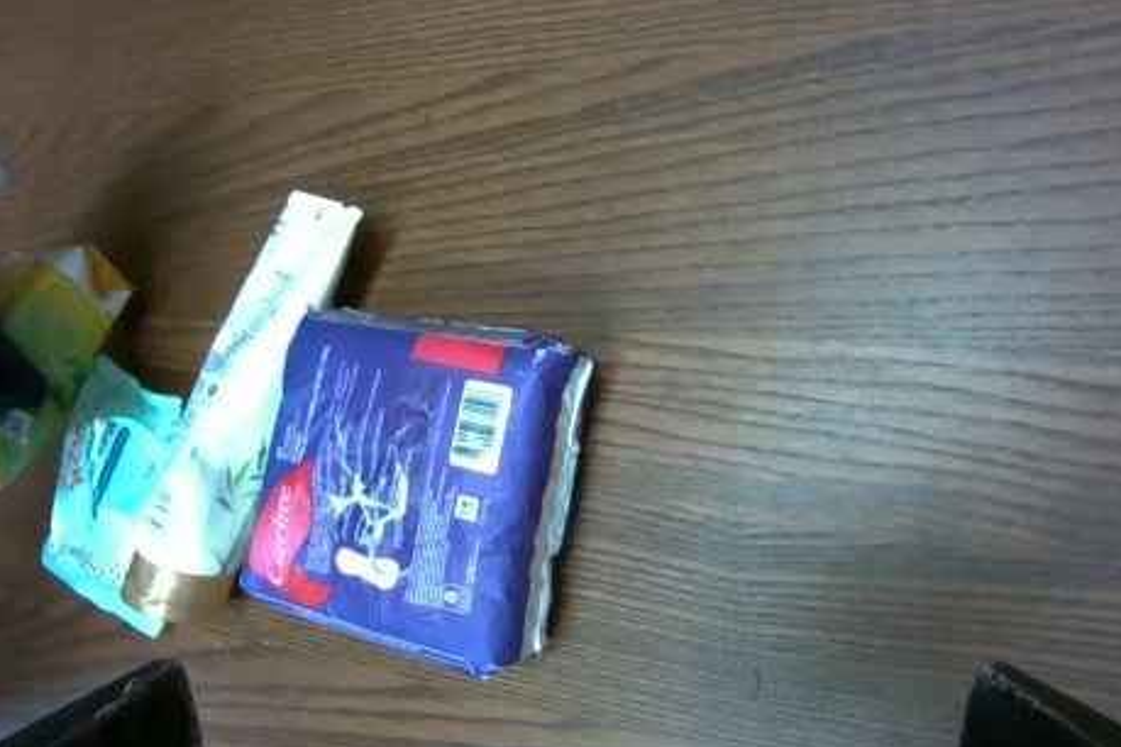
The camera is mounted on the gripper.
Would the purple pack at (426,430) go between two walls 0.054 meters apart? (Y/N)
N
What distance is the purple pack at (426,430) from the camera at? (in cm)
The camera is 29.9 centimeters from the purple pack at (426,430).
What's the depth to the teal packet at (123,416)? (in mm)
402 millimeters or so.
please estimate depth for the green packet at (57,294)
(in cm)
39.5 centimeters.
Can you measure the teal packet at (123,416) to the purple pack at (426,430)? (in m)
Best guess: 0.203 meters.
